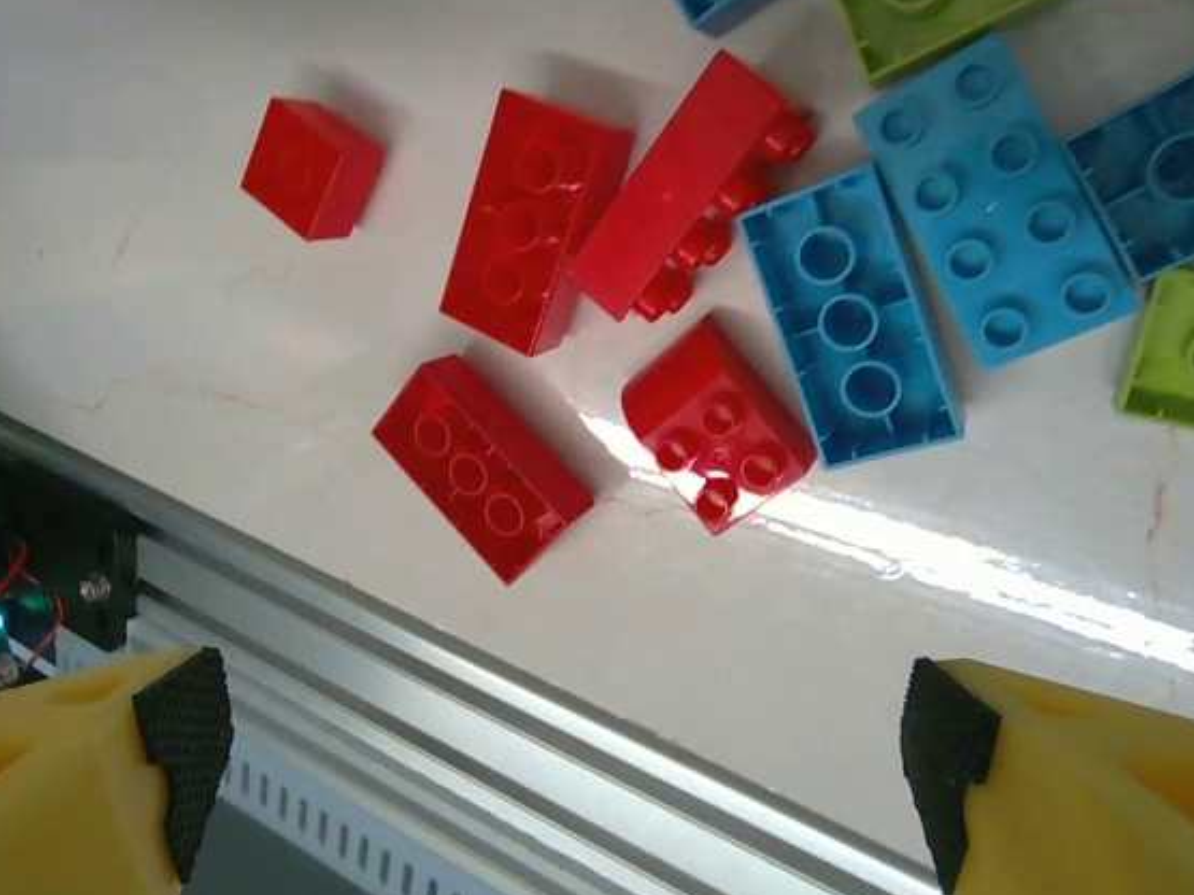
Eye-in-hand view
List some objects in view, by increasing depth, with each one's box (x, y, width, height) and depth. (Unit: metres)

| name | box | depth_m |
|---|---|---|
| blue toy brick | [856, 34, 282, 334] | 0.173 |
| blue toy brick | [742, 166, 222, 301] | 0.192 |
| red toy brick | [572, 52, 246, 269] | 0.193 |
| red toy brick | [622, 316, 196, 220] | 0.214 |
| red toy brick | [441, 90, 191, 265] | 0.218 |
| red toy brick | [372, 355, 222, 230] | 0.245 |
| red toy brick | [241, 97, 144, 144] | 0.249 |

